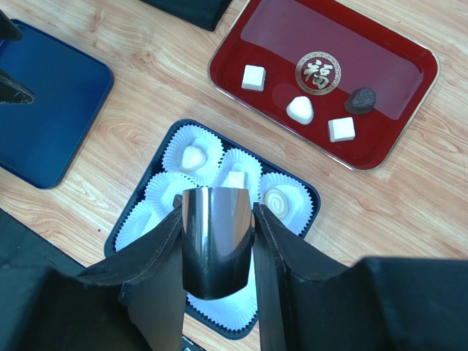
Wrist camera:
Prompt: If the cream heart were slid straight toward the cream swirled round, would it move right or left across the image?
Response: right

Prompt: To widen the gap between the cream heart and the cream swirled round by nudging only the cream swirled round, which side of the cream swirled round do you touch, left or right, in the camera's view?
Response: left

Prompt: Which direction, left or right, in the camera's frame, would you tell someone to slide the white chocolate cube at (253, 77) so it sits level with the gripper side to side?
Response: left

